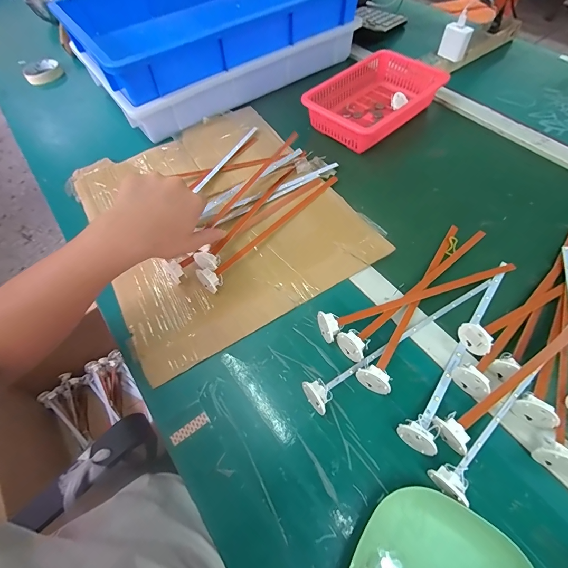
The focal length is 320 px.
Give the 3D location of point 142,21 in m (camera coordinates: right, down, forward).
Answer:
(-0.352, -0.654, 0.788)

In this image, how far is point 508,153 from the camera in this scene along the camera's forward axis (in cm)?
57.5

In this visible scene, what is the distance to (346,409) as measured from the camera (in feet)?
1.187

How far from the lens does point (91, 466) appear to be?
0.496 metres

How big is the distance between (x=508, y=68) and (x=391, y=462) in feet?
2.990

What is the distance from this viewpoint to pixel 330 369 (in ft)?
1.256

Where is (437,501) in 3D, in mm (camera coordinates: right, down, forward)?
(146, 208, 302)

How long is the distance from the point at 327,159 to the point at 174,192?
326mm

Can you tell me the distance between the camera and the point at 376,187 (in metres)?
0.544

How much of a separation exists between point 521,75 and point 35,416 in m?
1.740

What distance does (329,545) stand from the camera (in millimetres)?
298

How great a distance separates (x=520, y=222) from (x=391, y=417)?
14.80 inches

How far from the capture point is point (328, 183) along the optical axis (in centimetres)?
54.6

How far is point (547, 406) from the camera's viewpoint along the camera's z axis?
0.318 metres

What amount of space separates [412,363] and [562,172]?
1.501 feet

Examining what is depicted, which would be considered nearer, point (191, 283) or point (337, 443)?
point (337, 443)

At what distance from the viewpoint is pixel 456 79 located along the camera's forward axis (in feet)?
2.467

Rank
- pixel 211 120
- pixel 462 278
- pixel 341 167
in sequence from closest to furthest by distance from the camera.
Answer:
pixel 462 278
pixel 341 167
pixel 211 120

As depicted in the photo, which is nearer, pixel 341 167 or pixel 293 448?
pixel 293 448

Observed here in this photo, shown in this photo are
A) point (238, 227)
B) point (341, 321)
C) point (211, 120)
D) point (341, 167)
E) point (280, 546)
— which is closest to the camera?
point (280, 546)

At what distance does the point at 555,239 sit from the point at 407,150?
0.926 feet

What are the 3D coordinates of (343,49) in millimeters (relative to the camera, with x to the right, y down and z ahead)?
(139, -551, 743)

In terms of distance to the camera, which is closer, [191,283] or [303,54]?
[191,283]
